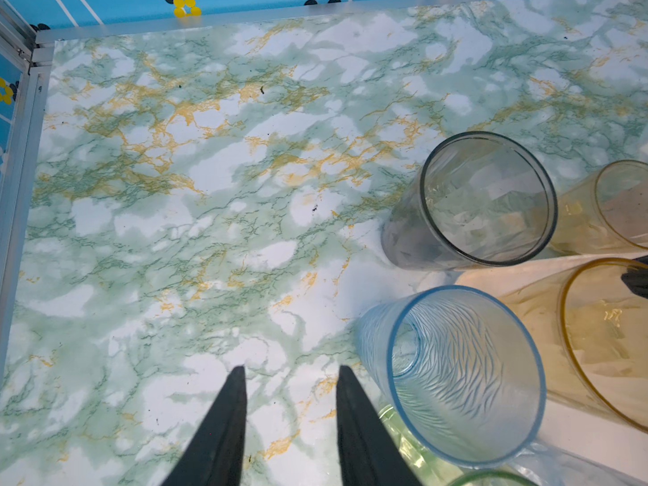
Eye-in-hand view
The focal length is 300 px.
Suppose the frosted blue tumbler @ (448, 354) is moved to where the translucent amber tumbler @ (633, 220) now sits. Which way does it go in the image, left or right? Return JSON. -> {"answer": "right"}
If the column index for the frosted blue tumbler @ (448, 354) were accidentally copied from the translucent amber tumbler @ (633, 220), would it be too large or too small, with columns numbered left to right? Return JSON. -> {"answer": "too large"}
